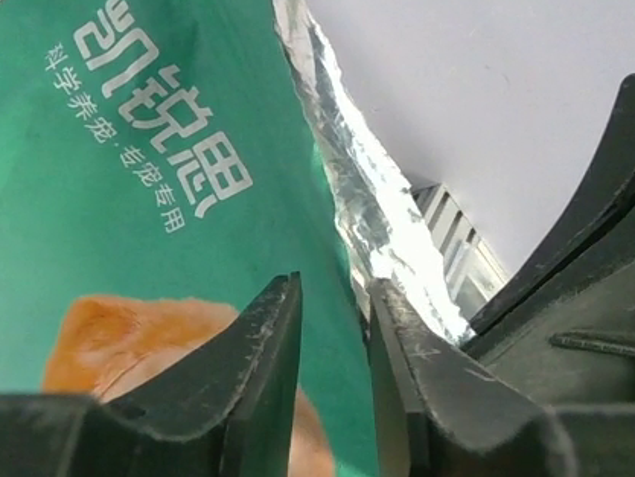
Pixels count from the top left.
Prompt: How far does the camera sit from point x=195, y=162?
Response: 16.3 cm

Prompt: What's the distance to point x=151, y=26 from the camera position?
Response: 16.0 cm

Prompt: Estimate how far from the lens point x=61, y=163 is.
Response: 17.9 cm

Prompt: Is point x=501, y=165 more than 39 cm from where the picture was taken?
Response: Yes

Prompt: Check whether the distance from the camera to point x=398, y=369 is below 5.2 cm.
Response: No

